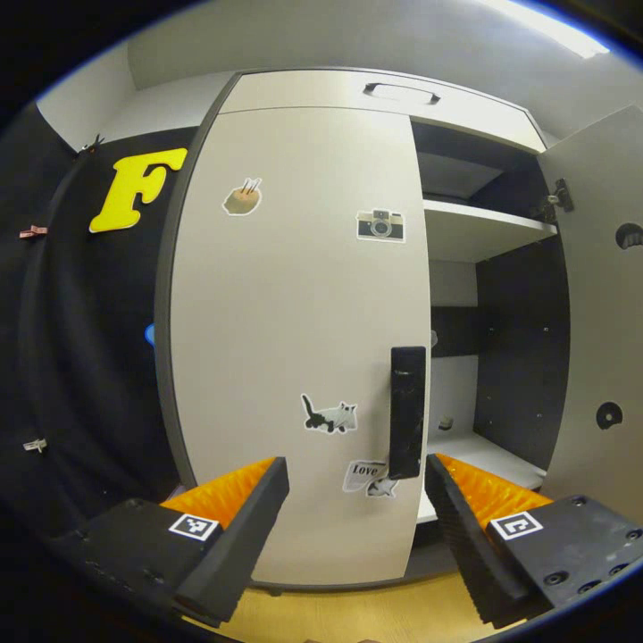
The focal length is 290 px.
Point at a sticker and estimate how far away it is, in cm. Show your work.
Location: (327, 421)
Edges: (305, 412), (357, 420)
Size in the image = √((357 − 305)² + (420 − 412)²) = 53 px
Real size ≈ 4.9 cm
Distance from the camera = focal length × real size ÷ size in the image = 290 × 4.9 ÷ 53 = 26.8 cm
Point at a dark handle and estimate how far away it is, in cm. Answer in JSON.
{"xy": [406, 363], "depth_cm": 22.7}
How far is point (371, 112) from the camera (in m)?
0.27
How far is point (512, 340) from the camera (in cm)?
47.8
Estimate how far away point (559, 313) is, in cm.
34.9
